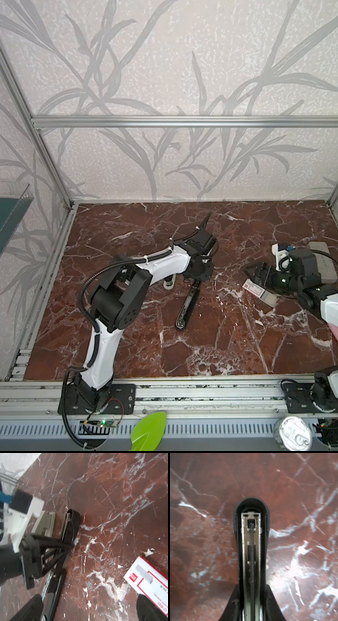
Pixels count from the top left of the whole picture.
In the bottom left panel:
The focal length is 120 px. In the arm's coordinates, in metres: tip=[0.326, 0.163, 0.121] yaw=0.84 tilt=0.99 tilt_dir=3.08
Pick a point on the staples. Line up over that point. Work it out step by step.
Staples: pixel (159, 588)
Going straight down, the gripper lands at: (136, 583)
Error right in the picture ≈ 0.029 m
Error up in the picture ≈ -0.002 m
Picture right, in the arm's axes = (cos(yaw), sin(yaw)) = (cos(0.84), sin(0.84)) = (0.667, 0.745)
Picture up, in the arm's axes = (-sin(yaw), cos(yaw)) = (-0.745, 0.667)
Move = error right * picture right + error up * picture up = 0.029 * (0.667, 0.745) + (-0.002) * (-0.745, 0.667) = (0.021, 0.020) m
New position = tip + move = (0.326, 0.163) + (0.021, 0.020) = (0.347, 0.183) m
Distance to move = sqrt(0.021^2 + 0.020^2) = 0.029 m
Lined up before the move (within 0.02 m)? 0.029 >= 0.02, so no
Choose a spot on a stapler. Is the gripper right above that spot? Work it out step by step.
Stapler: pixel (54, 597)
Going straight down, the gripper lands at: (136, 583)
Error right in the picture ≈ -0.196 m
Error up in the picture ≈ -0.044 m
Picture right, in the arm's axes = (cos(yaw), sin(yaw)) = (cos(0.84), sin(0.84)) = (0.667, 0.745)
Picture up, in the arm's axes = (-sin(yaw), cos(yaw)) = (-0.745, 0.667)
Move = error right * picture right + error up * picture up = -0.196 * (0.667, 0.745) + (-0.044) * (-0.745, 0.667) = (-0.098, -0.175) m
New position = tip + move = (0.326, 0.163) + (-0.098, -0.175) = (0.228, -0.012) m
Distance to move = sqrt((-0.098)^2 + (-0.175)^2) = 0.201 m
Lined up (within 0.02 m)? 0.201 >= 0.02, so no
